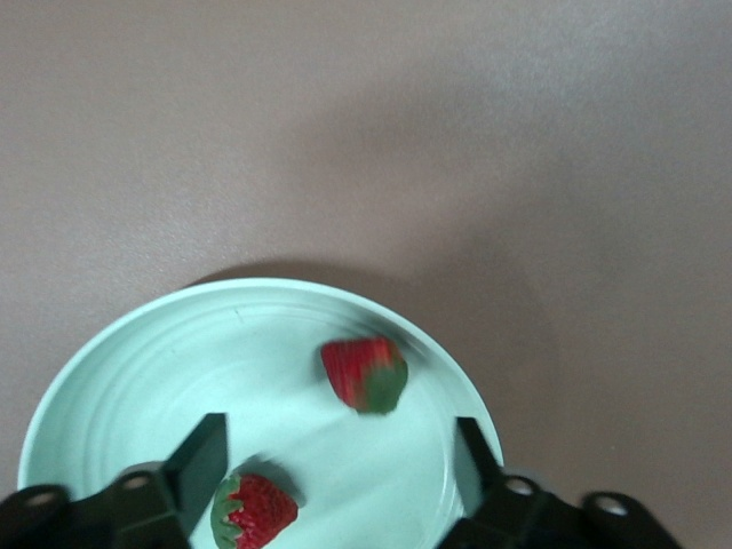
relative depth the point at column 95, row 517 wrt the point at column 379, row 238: -9 cm
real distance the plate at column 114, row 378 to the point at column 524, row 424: 18 cm
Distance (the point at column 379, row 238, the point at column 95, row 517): 13 cm
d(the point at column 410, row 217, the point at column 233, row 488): 14 cm
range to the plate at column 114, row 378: 18 cm
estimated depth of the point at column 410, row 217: 19 cm
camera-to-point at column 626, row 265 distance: 20 cm
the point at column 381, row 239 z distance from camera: 19 cm
